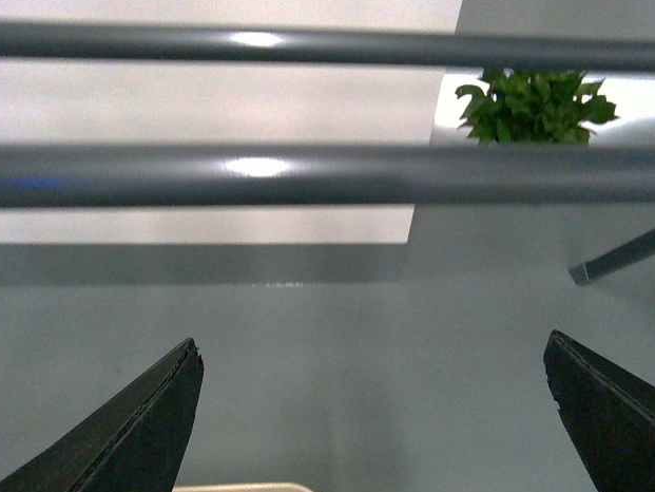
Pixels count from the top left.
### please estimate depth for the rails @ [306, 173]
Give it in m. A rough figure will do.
0.15m

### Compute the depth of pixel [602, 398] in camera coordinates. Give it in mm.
79mm

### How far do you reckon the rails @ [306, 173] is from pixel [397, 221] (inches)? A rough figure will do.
26in

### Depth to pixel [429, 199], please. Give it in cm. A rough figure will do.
16cm

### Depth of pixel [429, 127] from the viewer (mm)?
648mm

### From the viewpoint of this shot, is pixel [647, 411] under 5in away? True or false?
True

